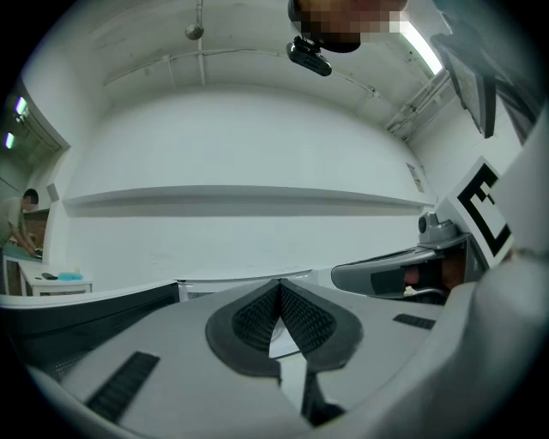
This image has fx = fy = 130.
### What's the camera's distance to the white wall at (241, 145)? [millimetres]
817

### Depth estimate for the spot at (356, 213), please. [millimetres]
1070

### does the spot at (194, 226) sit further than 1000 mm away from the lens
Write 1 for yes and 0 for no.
0

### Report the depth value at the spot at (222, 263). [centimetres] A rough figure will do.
74

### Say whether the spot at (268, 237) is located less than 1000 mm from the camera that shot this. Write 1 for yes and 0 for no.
1

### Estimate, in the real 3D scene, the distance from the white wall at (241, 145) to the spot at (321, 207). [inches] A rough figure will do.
30

